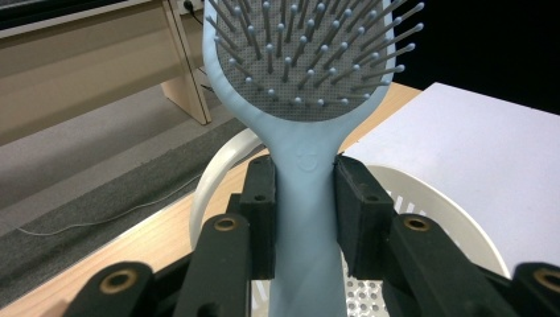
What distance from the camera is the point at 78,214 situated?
125.9 cm

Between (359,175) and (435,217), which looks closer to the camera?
(359,175)

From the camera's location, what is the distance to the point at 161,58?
137.1cm

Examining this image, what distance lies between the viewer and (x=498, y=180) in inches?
11.56

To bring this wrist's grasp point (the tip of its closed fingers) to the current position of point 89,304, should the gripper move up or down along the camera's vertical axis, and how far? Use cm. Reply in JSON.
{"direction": "down", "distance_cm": 1.9}

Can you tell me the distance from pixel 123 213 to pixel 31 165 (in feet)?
2.589

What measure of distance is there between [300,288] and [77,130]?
2.162 meters

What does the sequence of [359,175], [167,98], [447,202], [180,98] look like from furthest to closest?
[167,98] > [180,98] > [447,202] > [359,175]

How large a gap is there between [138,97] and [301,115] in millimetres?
2269

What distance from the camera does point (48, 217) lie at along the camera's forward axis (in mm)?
1264

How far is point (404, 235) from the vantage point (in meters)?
0.066

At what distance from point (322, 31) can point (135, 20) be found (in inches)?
55.54

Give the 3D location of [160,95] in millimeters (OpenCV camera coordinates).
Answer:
(-856, -451, 2044)

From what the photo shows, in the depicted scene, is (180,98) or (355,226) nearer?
(355,226)

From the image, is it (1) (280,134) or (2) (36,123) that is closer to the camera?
(1) (280,134)

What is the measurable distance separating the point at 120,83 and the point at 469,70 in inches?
53.45

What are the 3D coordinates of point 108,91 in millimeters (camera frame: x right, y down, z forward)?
(-776, -304, 1291)

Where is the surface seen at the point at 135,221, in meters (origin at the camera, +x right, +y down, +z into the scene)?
(-0.614, 0.265, 1.209)

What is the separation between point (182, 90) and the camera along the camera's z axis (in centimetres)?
166.8

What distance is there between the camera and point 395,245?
2.65 inches

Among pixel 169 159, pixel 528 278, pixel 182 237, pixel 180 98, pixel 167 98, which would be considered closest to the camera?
pixel 528 278

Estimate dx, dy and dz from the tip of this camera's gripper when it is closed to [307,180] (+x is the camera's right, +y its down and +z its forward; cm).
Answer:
(-0.1, 0.0, -2.1)

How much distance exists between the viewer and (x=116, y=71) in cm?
127.3

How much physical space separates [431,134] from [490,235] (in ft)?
0.484

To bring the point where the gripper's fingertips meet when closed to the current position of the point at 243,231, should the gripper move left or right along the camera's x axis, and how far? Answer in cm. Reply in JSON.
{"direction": "left", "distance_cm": 1.8}

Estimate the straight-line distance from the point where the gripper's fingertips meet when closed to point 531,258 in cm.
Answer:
23.9

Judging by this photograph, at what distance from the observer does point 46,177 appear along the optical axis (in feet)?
4.847
